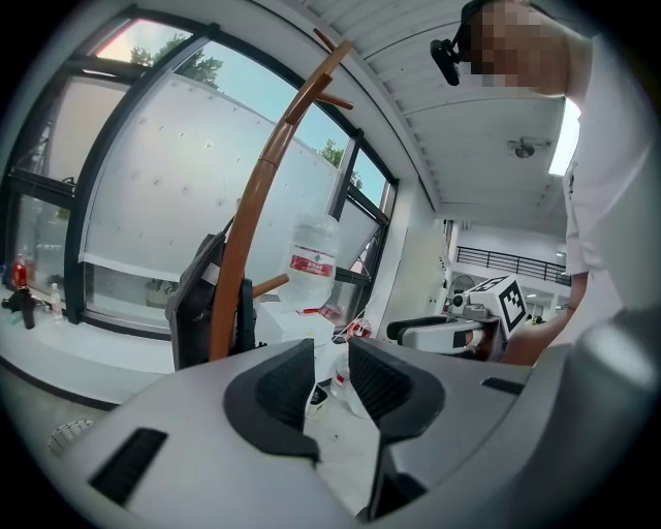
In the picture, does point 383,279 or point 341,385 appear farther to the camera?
point 383,279

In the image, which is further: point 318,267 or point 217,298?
point 318,267

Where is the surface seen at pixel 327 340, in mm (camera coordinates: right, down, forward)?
(-16, 398, 757)

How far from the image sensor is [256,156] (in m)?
0.888

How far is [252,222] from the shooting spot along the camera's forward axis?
0.639 feet

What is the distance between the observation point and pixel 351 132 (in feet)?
4.383

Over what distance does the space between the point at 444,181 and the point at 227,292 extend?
2.882 meters

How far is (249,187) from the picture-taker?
0.185 metres

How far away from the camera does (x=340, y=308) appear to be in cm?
207.5

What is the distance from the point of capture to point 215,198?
0.789m

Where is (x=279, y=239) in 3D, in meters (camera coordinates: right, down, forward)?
(-0.383, -0.182, 1.118)

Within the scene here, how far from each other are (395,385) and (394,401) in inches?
0.41

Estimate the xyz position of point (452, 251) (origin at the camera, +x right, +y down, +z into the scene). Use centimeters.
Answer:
(490.1, -48.5, 533.1)

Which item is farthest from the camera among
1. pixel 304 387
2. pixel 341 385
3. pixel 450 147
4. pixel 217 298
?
pixel 450 147

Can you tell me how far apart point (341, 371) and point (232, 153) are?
5.837 feet

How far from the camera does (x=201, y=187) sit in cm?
71.9

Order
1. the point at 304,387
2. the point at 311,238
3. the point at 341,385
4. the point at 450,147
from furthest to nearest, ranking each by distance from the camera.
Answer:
the point at 450,147 → the point at 341,385 → the point at 311,238 → the point at 304,387

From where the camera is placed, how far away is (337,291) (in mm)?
2011

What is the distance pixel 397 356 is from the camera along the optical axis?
0.076 meters

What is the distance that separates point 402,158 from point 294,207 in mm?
1518

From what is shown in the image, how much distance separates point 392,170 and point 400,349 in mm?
2350

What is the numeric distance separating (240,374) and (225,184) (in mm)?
1117
